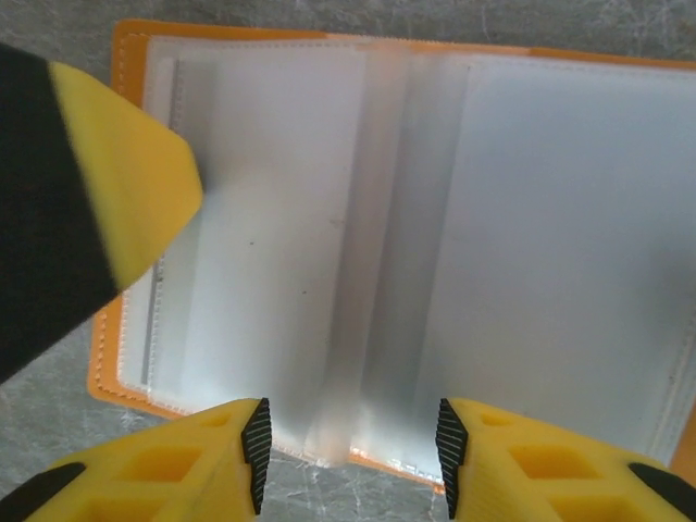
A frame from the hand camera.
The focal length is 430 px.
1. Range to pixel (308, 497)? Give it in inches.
4.8in
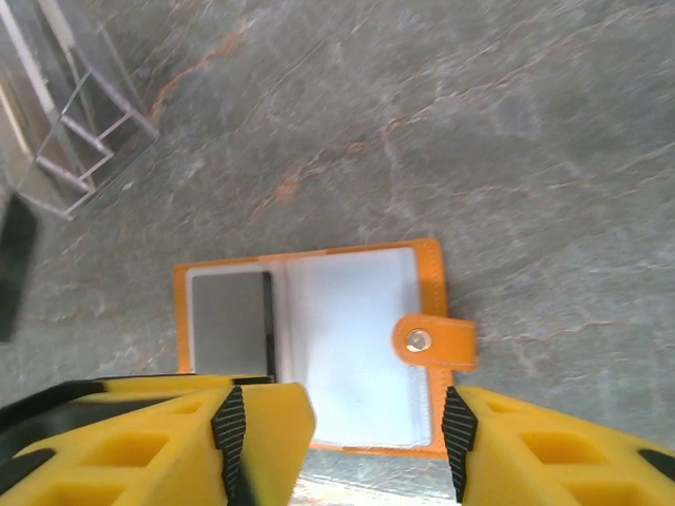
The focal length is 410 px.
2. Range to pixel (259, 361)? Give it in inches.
8.8in
